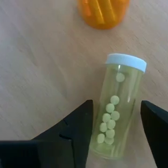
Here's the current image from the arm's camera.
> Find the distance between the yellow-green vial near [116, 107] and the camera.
Somewhere near 3.6 inches.
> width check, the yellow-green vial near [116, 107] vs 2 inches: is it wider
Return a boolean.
False
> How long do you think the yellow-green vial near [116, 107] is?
It's 2.5 inches long.
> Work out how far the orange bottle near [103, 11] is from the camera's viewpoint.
Its depth is about 3.6 inches.
